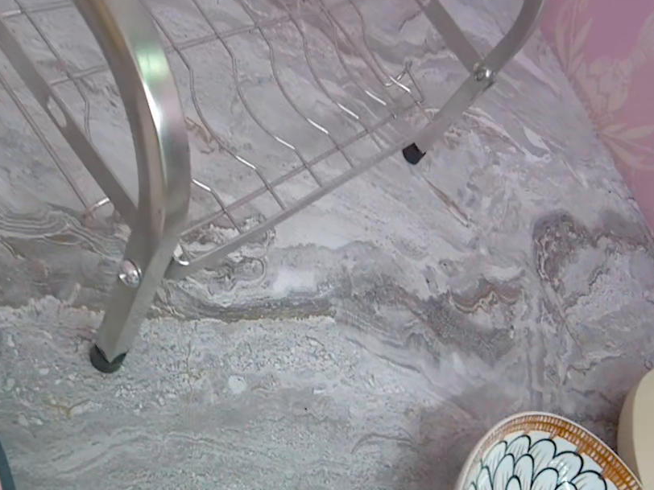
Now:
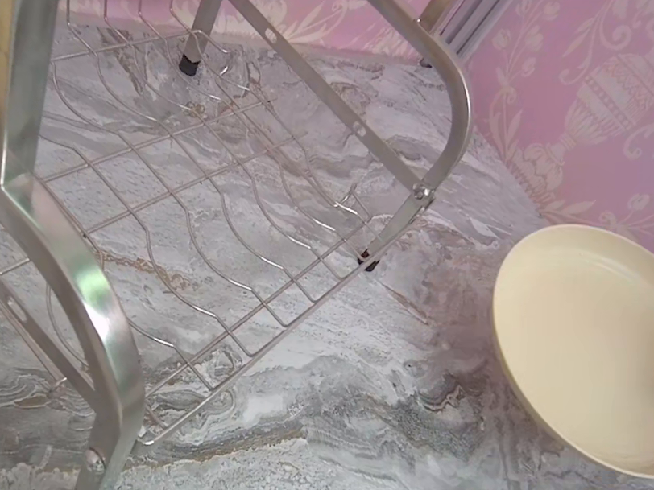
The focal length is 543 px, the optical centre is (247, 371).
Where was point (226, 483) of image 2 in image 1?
[251, 347]
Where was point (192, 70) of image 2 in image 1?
out of view
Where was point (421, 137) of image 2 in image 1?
[481, 34]
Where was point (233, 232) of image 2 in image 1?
[277, 102]
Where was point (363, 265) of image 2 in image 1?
[408, 157]
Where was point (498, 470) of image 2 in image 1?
[523, 378]
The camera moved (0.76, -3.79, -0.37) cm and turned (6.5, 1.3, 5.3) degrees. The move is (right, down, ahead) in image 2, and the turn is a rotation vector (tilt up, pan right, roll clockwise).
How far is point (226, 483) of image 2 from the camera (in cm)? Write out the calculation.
Same point in image 1: (251, 347)
Lens distortion: small, but non-square pixels can throw off triangulation
Depth ≈ 31.2 cm
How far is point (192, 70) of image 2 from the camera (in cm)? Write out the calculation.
Same point in image 1: out of view, so can't triangulate
Depth ≈ 48.3 cm
